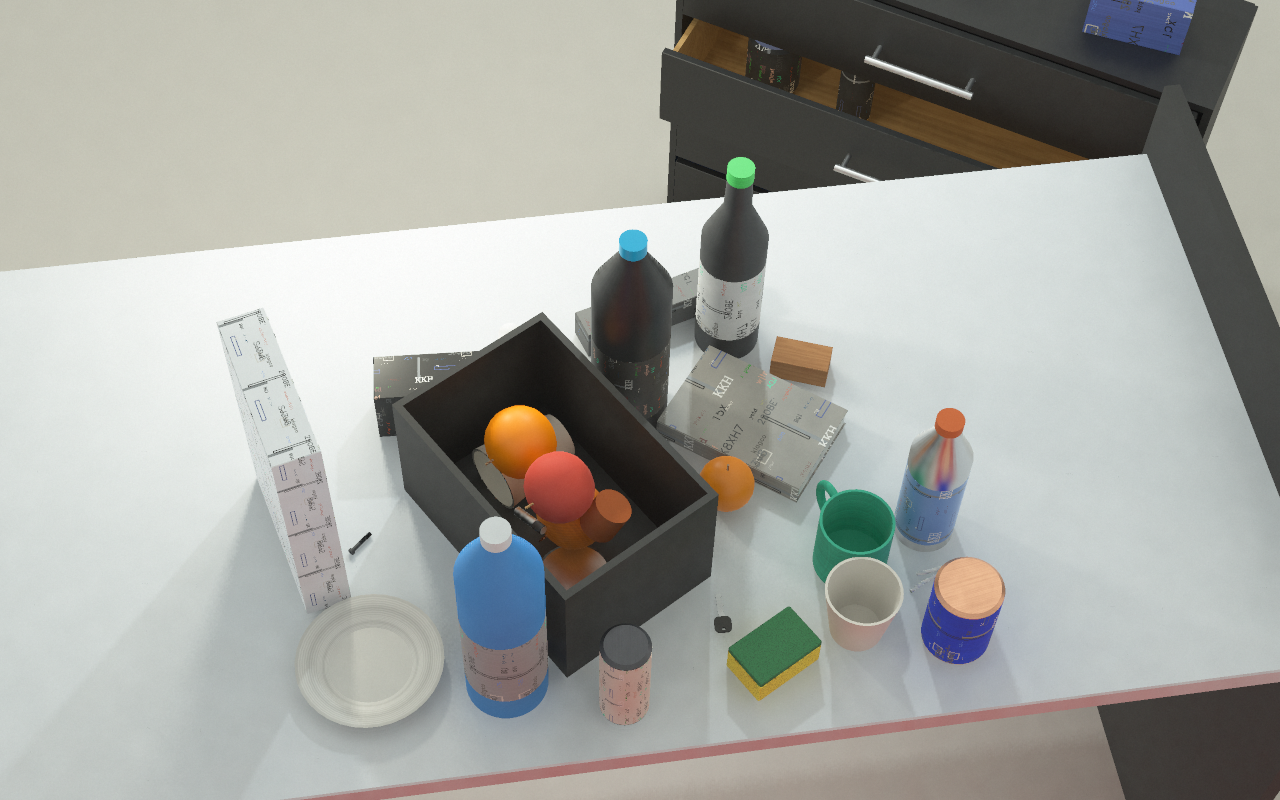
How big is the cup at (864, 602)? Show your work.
Actual span ≈ 9.9 cm
Endpoints: (864, 557), (864, 650)
Apparent span = 650 - 557 = 93 px
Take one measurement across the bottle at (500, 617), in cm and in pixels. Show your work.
Actual span ≈ 8.5 cm
Endpoints: (458, 619), (545, 615)
Apparent span = sqrt((545 - 458)^2 + (619 - 615)^2) = 87 px
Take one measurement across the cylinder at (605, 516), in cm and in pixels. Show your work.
Actual span ≈ 5.5 cm
Endpoints: (589, 536), (622, 495)
Apparent span = sqrt((622 - 589)^2 + (536 - 495)^2) = 53 px
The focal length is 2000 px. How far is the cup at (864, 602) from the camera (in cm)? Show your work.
Distance = focal length * actual span / apparent span = 2000 * 9.9 / 93 = 212.9 cm
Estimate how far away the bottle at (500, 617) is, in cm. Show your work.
Distance = focal length * actual span / apparent span = 2000 * 8.5 / 87 = 195.4 cm
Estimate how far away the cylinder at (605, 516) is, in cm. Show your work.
Distance = focal length * actual span / apparent span = 2000 * 5.5 / 53 = 207.5 cm
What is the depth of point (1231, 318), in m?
2.350
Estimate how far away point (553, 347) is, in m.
2.195
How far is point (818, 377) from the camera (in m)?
2.332
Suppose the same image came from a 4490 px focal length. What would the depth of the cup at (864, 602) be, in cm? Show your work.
Distance = focal length * actual span / apparent span = 4490 * 9.9 / 93 = 478.0 cm
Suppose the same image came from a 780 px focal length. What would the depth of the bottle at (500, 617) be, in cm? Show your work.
Distance = focal length * actual span / apparent span = 780 * 8.5 / 87 = 76.2 cm
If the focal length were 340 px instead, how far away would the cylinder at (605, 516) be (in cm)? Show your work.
Distance = focal length * actual span / apparent span = 340 * 5.5 / 53 = 35.3 cm
